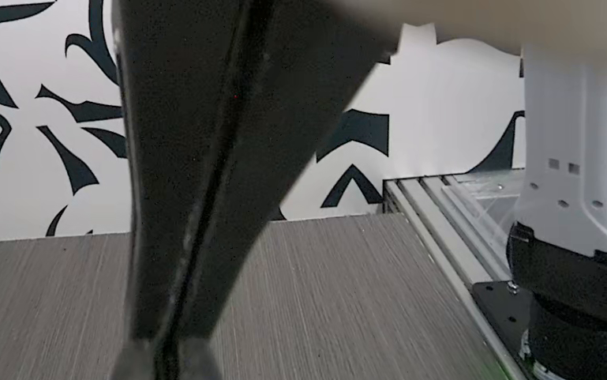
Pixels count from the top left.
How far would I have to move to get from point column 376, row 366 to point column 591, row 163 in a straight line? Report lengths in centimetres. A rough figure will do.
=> ~24 centimetres
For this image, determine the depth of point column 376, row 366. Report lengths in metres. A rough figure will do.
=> ~0.53 metres
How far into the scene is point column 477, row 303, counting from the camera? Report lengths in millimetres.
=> ~601 millimetres
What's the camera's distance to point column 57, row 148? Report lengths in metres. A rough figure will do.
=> ~0.69 metres
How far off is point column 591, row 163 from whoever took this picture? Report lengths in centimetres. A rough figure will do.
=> ~41 centimetres
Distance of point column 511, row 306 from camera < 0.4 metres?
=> nope
